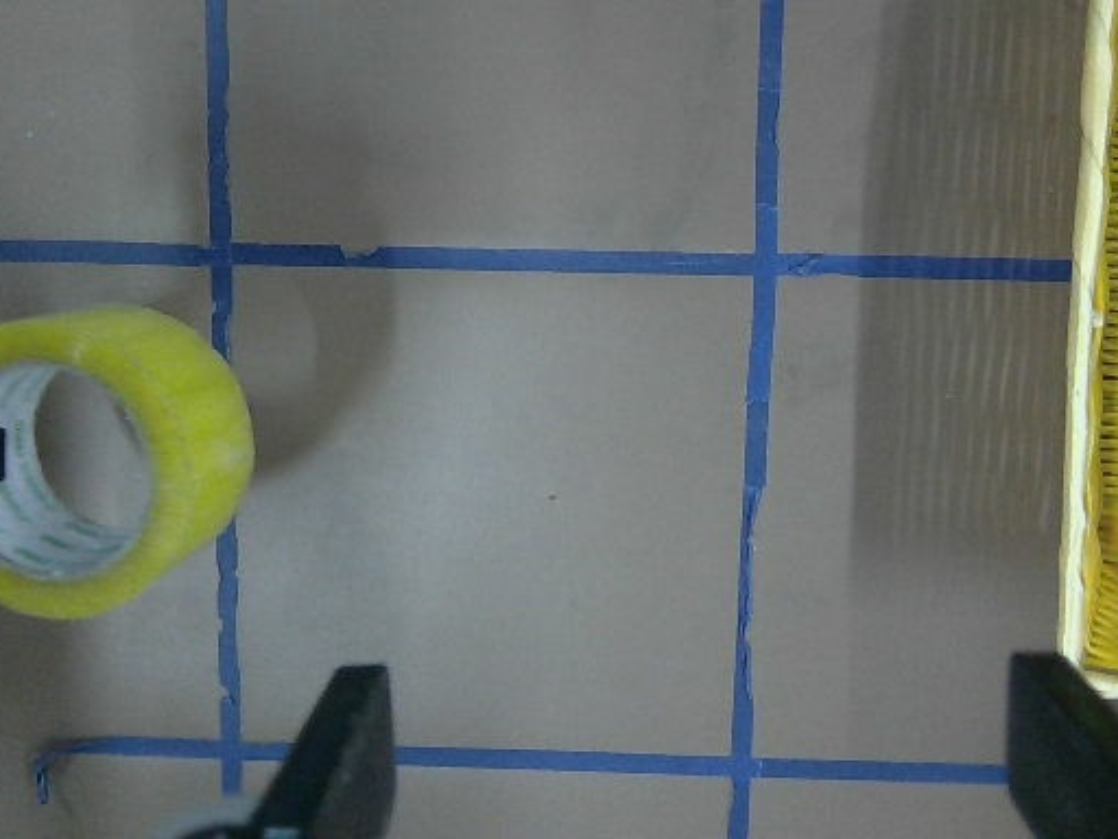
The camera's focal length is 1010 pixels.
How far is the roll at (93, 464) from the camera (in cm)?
36.3
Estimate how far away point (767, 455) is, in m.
0.46
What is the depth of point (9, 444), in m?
0.38
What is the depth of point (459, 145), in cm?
44.6
